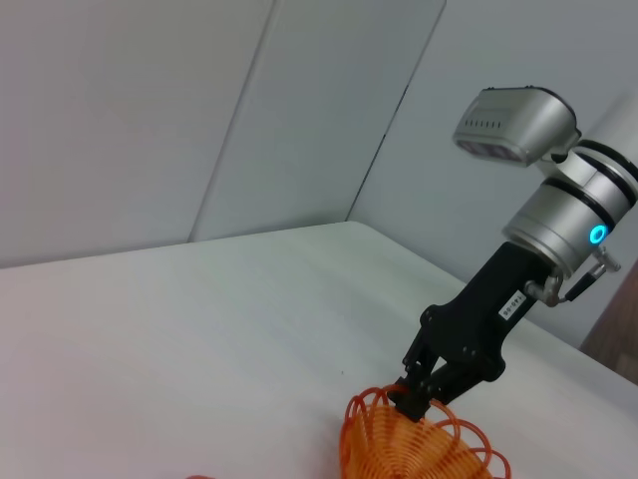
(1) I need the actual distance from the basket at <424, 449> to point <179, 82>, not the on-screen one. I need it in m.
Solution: 0.342 m
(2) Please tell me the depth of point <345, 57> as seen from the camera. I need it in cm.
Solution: 69.8 cm
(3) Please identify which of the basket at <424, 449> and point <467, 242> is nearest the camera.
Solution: the basket at <424, 449>
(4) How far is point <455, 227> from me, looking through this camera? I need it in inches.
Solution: 35.1 in
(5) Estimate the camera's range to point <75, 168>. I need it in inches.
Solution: 18.1 in
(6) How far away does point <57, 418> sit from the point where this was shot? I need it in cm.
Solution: 35.6 cm
